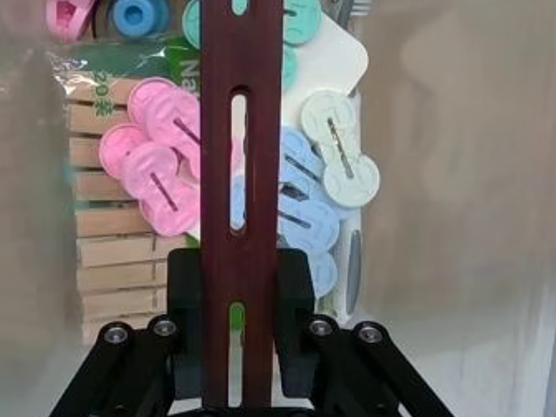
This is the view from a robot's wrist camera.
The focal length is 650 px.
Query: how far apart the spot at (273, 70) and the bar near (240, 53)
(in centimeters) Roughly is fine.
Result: 1 cm
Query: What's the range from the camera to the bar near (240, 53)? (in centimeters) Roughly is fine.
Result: 15 cm
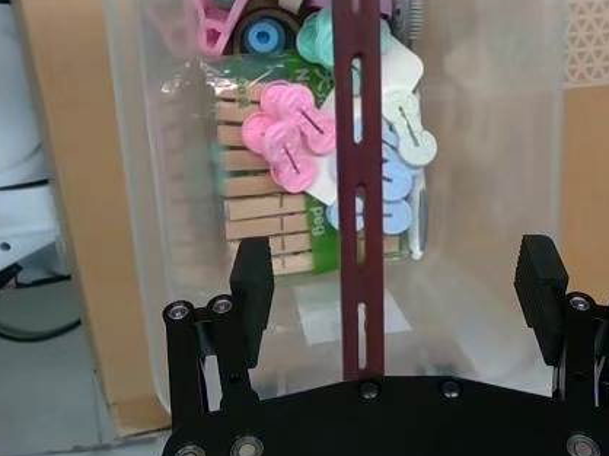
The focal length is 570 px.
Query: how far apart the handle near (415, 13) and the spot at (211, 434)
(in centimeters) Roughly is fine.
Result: 32 cm
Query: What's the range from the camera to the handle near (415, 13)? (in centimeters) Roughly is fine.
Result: 36 cm
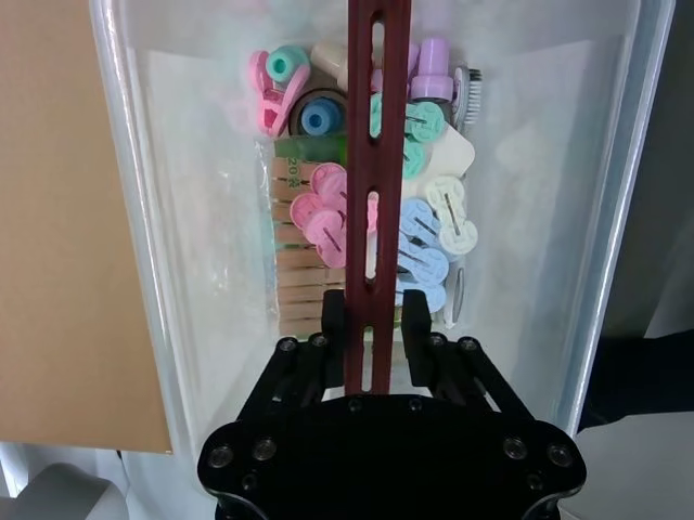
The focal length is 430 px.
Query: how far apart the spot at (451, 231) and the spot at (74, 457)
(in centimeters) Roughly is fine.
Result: 67 cm
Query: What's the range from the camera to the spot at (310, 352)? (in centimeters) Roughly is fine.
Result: 15 cm
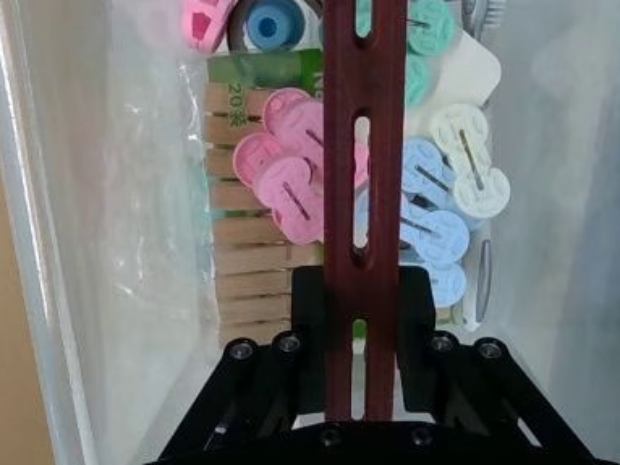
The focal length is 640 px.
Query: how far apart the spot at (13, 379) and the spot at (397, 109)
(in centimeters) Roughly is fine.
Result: 44 cm
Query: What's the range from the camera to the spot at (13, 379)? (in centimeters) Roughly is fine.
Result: 49 cm
